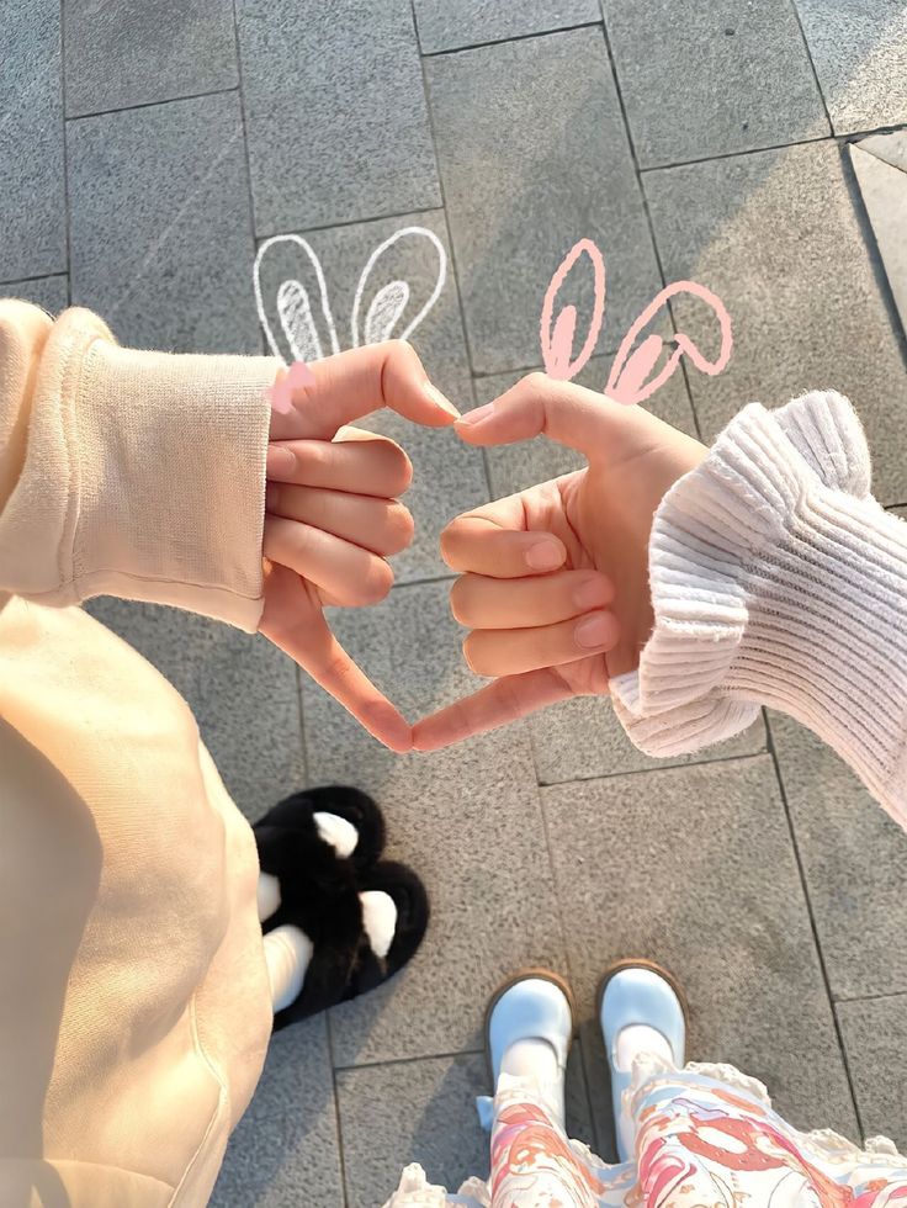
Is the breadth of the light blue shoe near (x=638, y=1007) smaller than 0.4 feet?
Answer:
Yes.
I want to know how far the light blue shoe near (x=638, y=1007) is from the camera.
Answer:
Depth: 4 feet.
